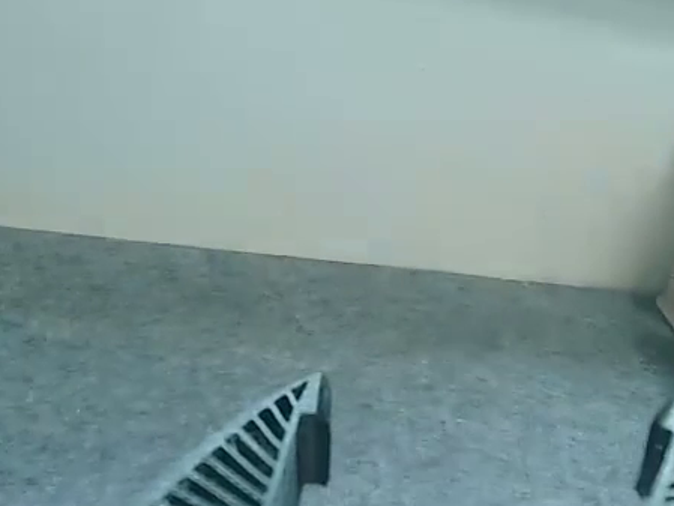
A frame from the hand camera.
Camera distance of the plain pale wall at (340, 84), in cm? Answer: 47.4
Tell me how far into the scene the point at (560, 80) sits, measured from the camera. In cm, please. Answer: 48.4
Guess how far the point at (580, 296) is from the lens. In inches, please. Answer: 21.8
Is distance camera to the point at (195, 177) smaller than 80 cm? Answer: Yes
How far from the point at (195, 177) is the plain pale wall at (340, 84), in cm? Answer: 12.6
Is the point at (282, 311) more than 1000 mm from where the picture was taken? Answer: No
